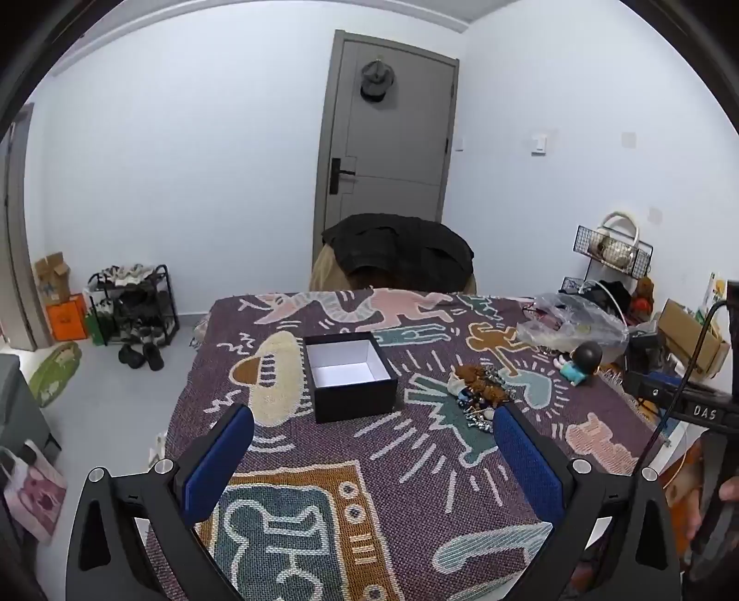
Q1. What's the camera's distance to the point at x=613, y=340? Measure in cm. No need to be exact.
A1. 44cm

Q2. Of the point at x=544, y=451 and the point at x=277, y=546, which has the smaller depth?
A2. the point at x=544, y=451

Q3. The point at x=167, y=245: how much farther than the point at x=552, y=286? Measure in cm. No need to be exact.
A3. 42cm

Q4. how far between the point at x=552, y=286 and the point at x=275, y=192
Measure in cm. No need to be exact.
A4. 161cm

Q5. How far is the point at x=235, y=94 to the point at x=544, y=451? Measure in cm. No need to be exact.
A5. 199cm

Q6. I'd like to know the distance between the point at x=613, y=340 and the point at x=167, y=245. Measure in cm. No need to be exact.
A6. 219cm

Q7. Estimate how far from the lens the point at x=235, y=94 is. Measure in cm. No need to be exact.
A7. 116cm

Q8. From this vantage point, how far off is the point at x=275, y=192? Measure in cm. No need to be exact.
A8. 156cm

